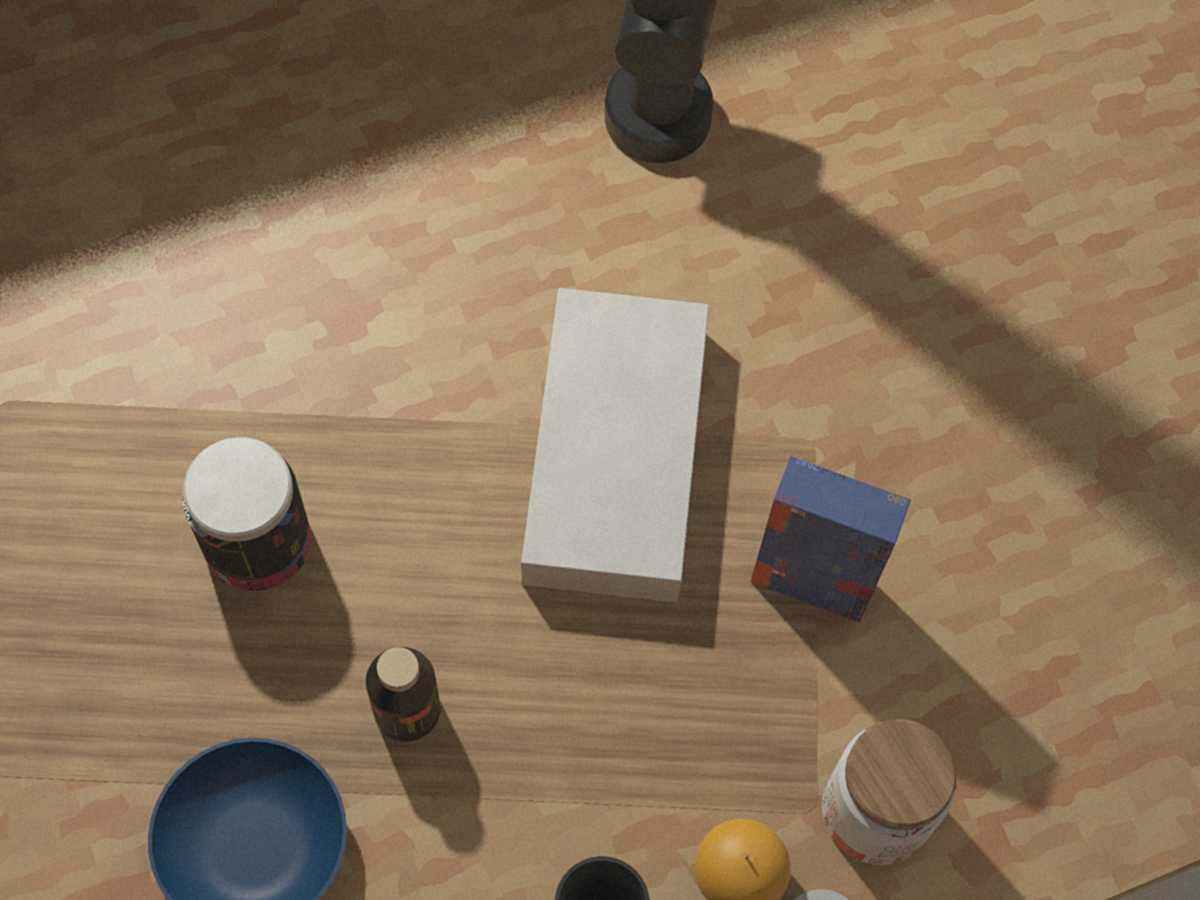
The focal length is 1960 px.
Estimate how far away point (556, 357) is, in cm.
161.5
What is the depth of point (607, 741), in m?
1.54
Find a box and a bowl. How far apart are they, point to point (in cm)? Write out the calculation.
Box: pixel (828, 538), depth ≈ 145.8 cm
Bowl: pixel (247, 825), depth ≈ 150.0 cm
Difference in the image plane ≈ 49.2 cm
Depth difference = 150.0 − 145.8 = 4.2 cm
Distance = √(difference in the image plane² + depth difference²) = √(49.2² + 4.2²) = 49.4 cm
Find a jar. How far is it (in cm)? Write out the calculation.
Position in the image: (889, 791)
Edges: (840, 759), (938, 824)
Apparent span = √((938 − 840)² + (824 − 759)²) = 118 px
True span ≈ 8.3 cm
Depth = focal length × true span / apparent span = 1960 × 8.3 / 118 = 137.9 cm
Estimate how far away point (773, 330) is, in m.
1.69
